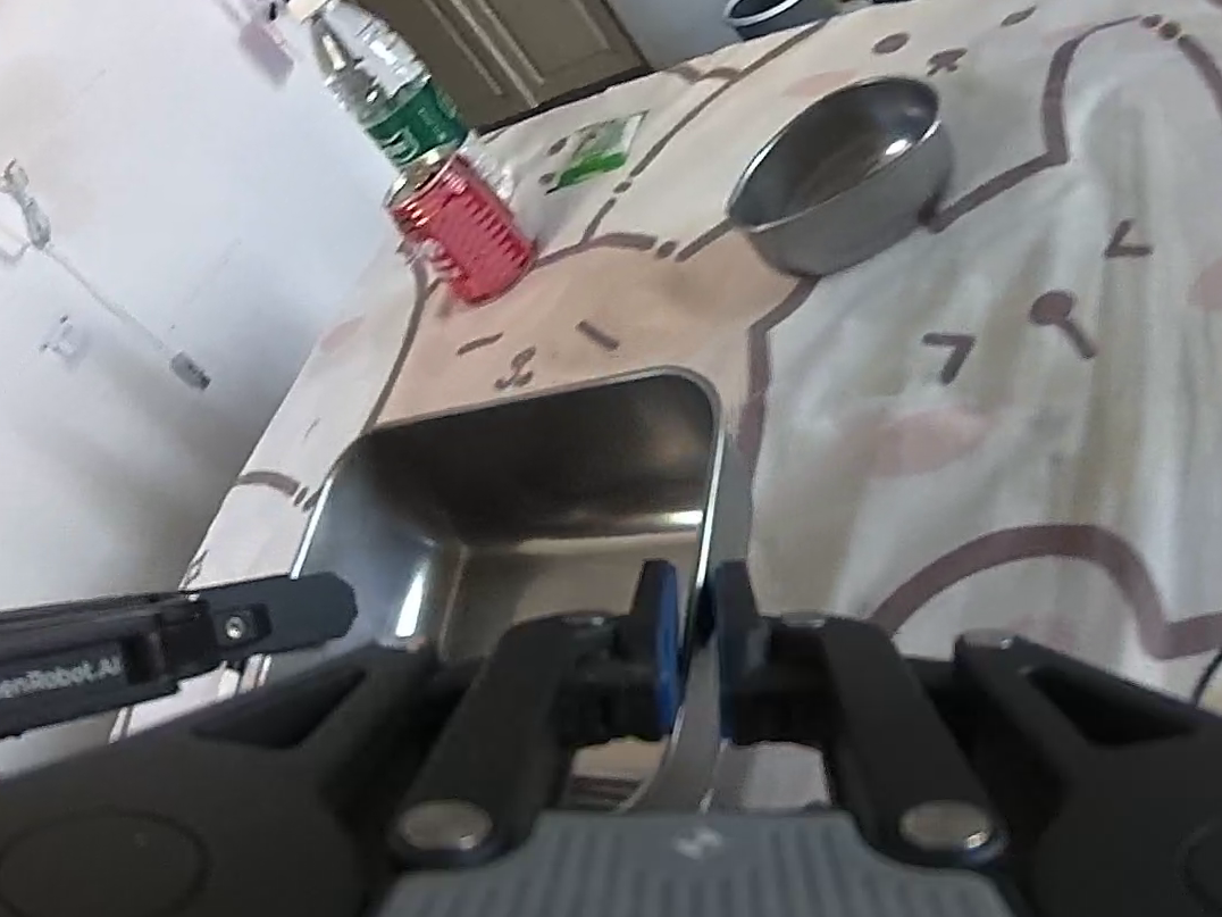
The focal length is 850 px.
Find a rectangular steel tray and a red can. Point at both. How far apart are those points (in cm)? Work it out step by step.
Rectangular steel tray: at (538, 503), depth: about 22.4 cm
Red can: at (461, 236), depth: about 51.6 cm
Offset across the image: about 16.5 cm
Depth offset = 51.6 - 22.4 = 29.2 cm
Straight-line distance = sqrt(offset across the image^2 + depth offset^2) = sqrt(16.5^2 + 29.2^2) = 33.5 cm
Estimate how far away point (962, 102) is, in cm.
43.0
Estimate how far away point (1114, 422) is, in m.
0.272
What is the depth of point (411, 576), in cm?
23.0
